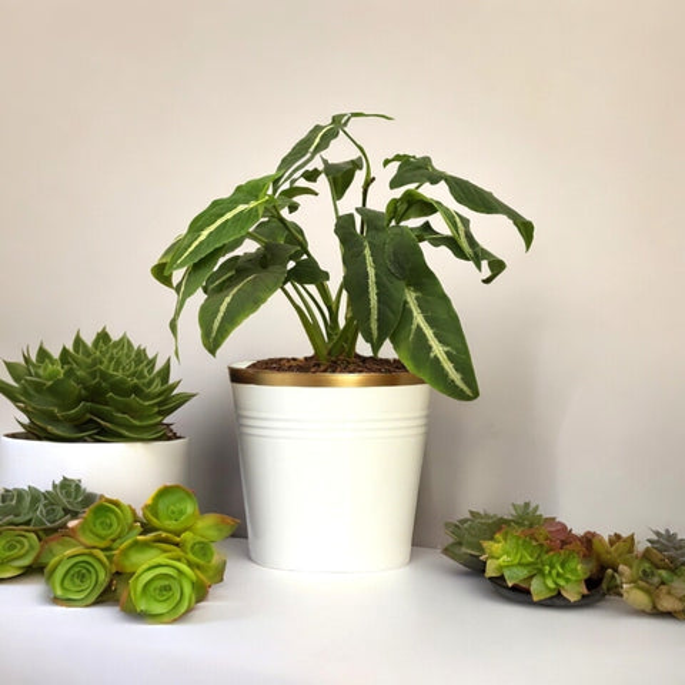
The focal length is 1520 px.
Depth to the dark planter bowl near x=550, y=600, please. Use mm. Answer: It's about 967 mm away.
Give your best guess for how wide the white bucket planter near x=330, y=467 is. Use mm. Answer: Around 138 mm across.
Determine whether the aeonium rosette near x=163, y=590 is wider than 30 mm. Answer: Yes
